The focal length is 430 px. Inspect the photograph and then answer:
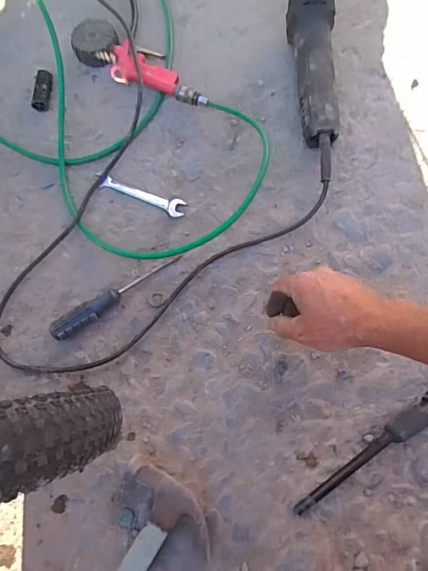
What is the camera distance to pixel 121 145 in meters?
0.63

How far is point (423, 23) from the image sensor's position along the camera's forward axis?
0.72 metres

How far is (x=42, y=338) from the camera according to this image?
542 millimetres

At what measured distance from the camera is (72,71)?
691mm

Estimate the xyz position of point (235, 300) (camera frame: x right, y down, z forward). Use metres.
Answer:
(0.028, 0.020, 0.556)

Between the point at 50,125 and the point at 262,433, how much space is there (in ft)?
1.78

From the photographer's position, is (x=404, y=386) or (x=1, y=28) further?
(x=1, y=28)

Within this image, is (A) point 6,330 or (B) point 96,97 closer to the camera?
(A) point 6,330

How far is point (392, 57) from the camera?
692 millimetres

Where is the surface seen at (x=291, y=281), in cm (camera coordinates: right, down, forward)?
(8.1, -0.4, 44.4)

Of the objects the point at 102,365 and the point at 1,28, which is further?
the point at 1,28

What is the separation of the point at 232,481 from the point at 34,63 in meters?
0.70

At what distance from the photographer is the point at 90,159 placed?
627 mm

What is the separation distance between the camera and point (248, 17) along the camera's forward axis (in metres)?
0.73

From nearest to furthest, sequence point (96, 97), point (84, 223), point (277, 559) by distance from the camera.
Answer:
point (277, 559) → point (84, 223) → point (96, 97)

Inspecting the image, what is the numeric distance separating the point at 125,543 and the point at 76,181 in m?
0.47

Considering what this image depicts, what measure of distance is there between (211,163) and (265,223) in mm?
128

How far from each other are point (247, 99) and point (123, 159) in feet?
0.72

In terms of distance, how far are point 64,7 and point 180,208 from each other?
0.47 meters

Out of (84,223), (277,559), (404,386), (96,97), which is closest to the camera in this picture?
(277,559)

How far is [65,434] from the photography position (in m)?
0.21

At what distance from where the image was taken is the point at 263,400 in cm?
51.5

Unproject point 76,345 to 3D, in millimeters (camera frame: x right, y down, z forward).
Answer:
(-173, 76, 539)
